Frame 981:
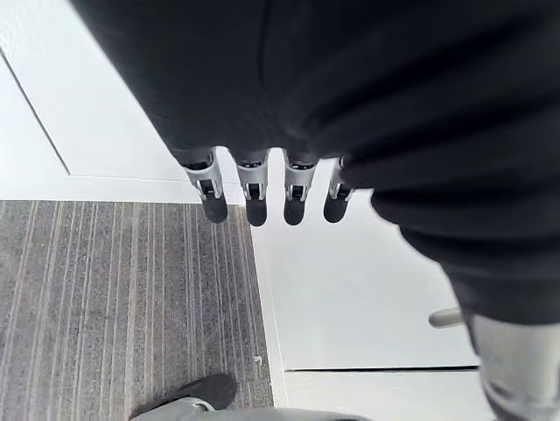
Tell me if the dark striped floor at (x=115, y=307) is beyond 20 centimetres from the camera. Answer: Yes.
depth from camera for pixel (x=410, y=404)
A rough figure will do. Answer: It's about 22 centimetres away.
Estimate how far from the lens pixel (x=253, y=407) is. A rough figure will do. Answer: I'd estimate 52 centimetres.
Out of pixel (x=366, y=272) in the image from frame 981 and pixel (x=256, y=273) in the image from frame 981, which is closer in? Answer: It's pixel (x=366, y=272) in the image from frame 981.
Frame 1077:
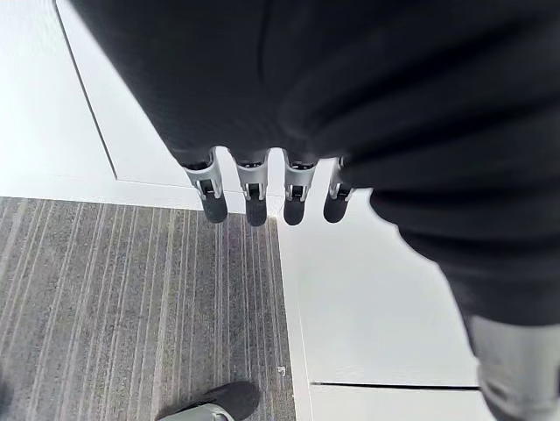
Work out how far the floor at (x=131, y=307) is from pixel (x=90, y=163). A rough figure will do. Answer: Around 29 centimetres, point to point.
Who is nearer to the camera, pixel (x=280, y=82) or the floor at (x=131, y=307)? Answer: Pixel (x=280, y=82) is in front.
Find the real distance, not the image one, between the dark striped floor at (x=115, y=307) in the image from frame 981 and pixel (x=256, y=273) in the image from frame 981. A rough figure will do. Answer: 29 centimetres
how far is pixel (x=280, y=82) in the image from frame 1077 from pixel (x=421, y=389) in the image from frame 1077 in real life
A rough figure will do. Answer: 30 centimetres
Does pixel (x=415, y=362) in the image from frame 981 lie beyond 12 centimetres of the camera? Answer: Yes.
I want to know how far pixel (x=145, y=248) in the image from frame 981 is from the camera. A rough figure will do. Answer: It's 59 centimetres away.
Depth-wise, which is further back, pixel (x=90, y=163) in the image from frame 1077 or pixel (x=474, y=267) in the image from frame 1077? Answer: Pixel (x=90, y=163) in the image from frame 1077 is the more distant one.
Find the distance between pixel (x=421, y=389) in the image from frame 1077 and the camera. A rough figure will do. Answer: 25 centimetres.
